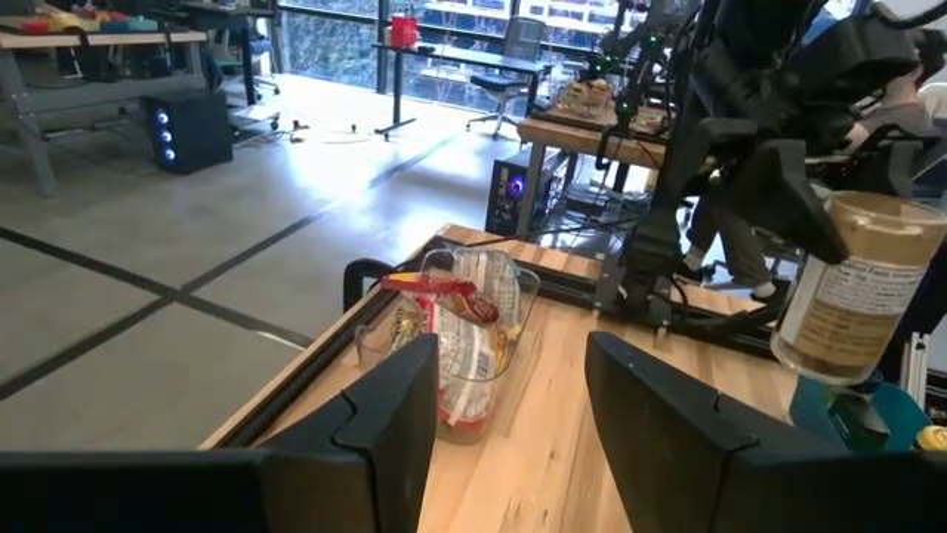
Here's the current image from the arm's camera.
In the left-right direction, how far is the jar @ (858, 289) from the fingers?
20.8 cm to the right.
fingertips to the jar @ (858, 289), forward component along the gripper's pointing direction only?
15.5 cm.
